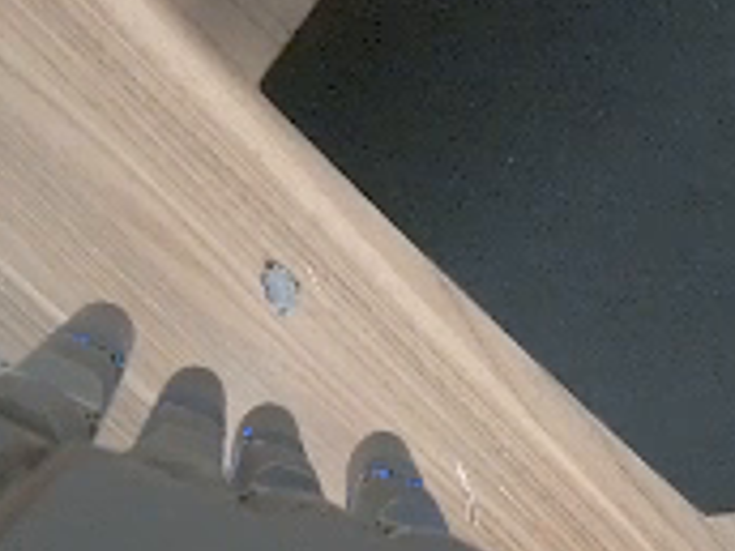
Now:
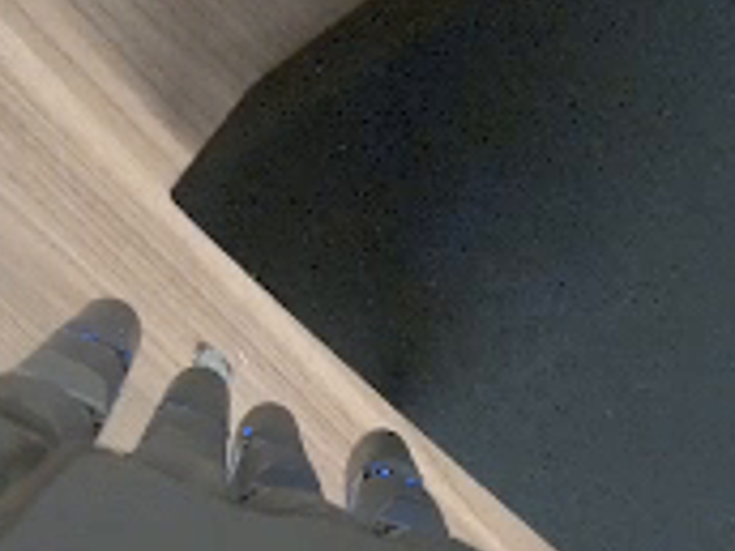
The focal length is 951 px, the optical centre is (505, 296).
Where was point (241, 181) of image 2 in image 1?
[319, 80]
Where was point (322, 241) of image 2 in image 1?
[403, 127]
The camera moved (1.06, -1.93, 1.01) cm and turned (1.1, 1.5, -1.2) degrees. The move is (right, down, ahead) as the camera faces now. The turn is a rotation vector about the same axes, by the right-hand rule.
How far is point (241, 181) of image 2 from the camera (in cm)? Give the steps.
Match in image 1: (319, 80)
Lens distortion: small, but non-square pixels can throw off triangulation
Depth by eye: about 18.7 cm
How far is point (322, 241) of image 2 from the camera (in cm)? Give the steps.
Match in image 1: (403, 127)
Lens distortion: small, but non-square pixels can throw off triangulation
Depth by eye: about 19.1 cm
